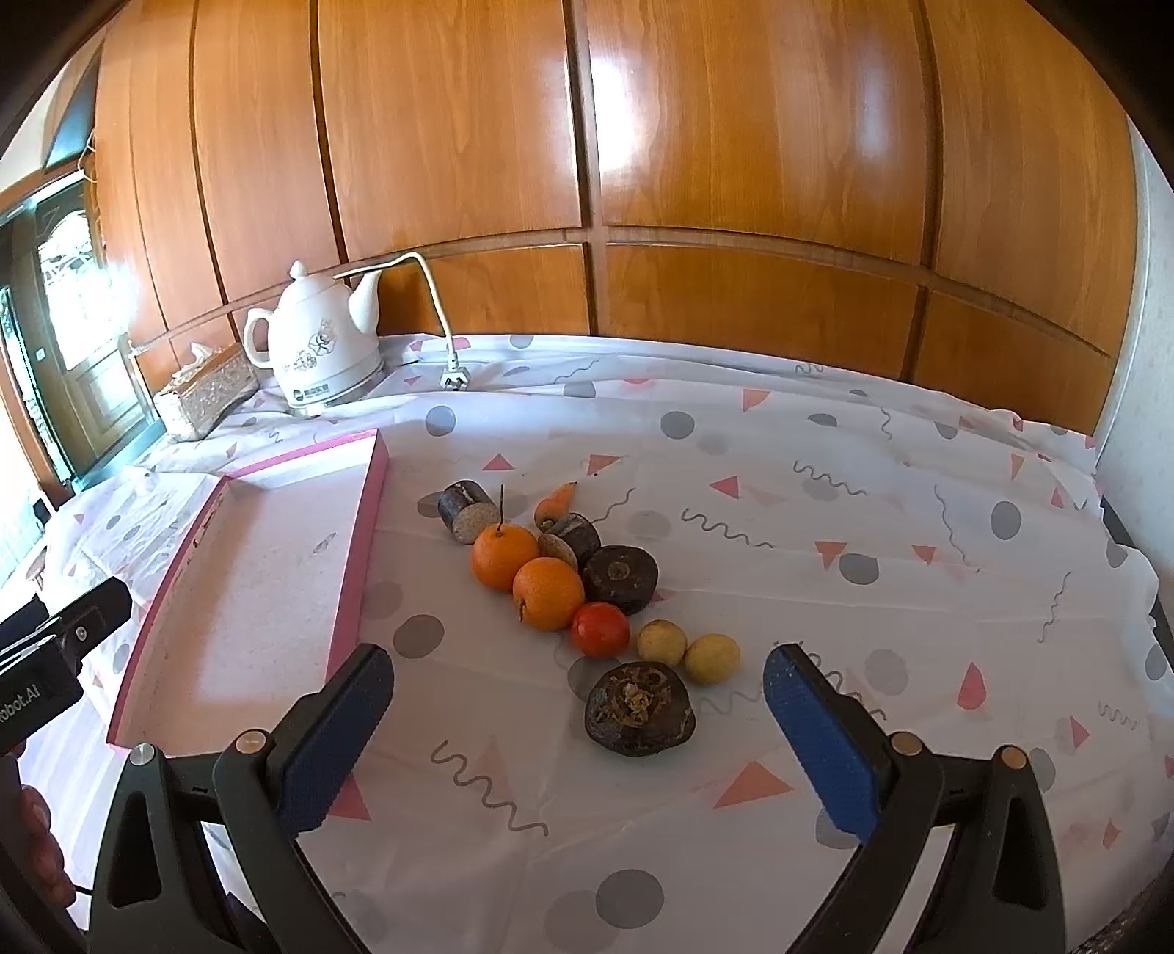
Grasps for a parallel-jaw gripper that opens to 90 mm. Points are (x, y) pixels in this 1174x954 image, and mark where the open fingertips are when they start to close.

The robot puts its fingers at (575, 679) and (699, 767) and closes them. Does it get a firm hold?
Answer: Yes

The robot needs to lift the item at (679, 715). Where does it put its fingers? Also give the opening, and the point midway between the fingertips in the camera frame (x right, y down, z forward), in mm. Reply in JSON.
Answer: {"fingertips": [[577, 694], [704, 740]], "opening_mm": 65, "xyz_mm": [30, 96, 194]}

